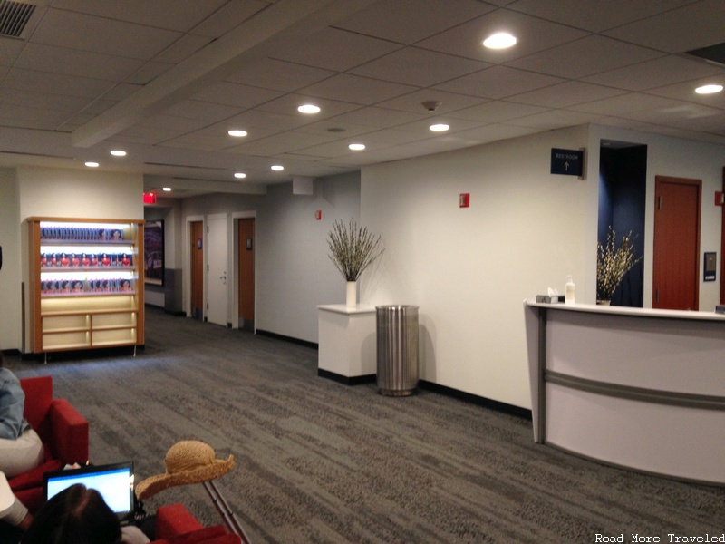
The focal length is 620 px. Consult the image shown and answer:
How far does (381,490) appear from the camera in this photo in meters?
3.88

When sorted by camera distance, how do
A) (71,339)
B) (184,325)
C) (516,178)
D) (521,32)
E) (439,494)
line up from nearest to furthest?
1. (521,32)
2. (439,494)
3. (516,178)
4. (71,339)
5. (184,325)

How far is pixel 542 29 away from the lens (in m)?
2.89

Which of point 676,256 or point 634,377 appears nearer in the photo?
point 634,377

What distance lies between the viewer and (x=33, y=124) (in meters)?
5.36

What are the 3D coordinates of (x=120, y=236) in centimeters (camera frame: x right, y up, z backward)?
(-339, 50, -871)

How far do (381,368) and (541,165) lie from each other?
99.7 inches

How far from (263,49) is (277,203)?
23.3 feet

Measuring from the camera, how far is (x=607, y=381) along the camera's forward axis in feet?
13.9

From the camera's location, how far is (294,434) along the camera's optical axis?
16.5 feet

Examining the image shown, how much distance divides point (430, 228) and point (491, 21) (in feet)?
12.6

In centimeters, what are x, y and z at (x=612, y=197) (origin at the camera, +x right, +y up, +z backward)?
(237, 71, -591)

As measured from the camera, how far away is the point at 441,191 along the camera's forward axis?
6.42 meters

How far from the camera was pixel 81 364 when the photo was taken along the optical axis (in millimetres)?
7996

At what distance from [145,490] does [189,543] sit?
0.69ft

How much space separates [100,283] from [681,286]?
7144 mm

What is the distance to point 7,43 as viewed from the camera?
3.25 m

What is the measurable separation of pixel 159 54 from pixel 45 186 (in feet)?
18.3

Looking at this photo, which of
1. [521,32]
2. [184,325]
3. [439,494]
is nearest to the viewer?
[521,32]

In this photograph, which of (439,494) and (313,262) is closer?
(439,494)

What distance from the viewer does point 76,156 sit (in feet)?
23.1

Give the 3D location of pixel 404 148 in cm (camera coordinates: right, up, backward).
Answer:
(42, 123, -618)

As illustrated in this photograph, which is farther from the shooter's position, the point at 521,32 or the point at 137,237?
the point at 137,237
